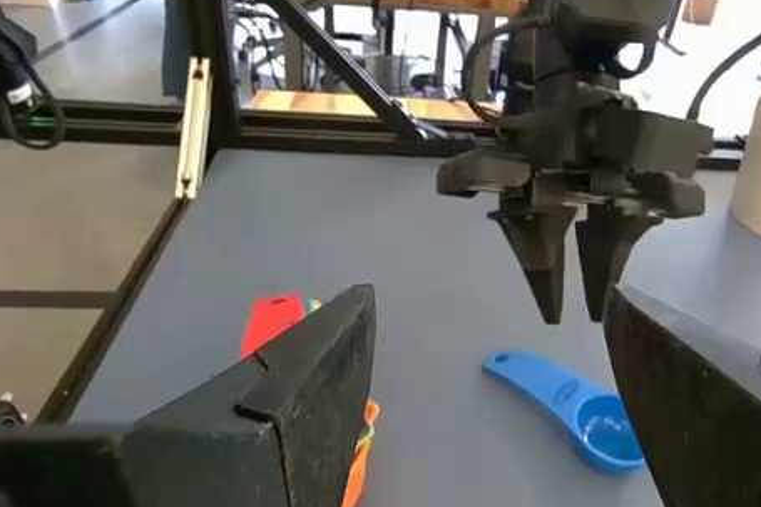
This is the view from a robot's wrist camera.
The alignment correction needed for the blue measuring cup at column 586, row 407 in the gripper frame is 7.8 centimeters right and 18.1 centimeters down.
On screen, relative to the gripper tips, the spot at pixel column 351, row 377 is lower.
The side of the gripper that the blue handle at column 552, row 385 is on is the right.
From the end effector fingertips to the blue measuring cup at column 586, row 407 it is 28.0 centimeters.
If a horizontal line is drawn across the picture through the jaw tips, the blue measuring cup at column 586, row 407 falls below it.
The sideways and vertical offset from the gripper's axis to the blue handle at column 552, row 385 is 5.9 centimeters right and 17.8 centimeters down.
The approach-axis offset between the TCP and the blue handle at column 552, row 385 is 21.8 centimeters.
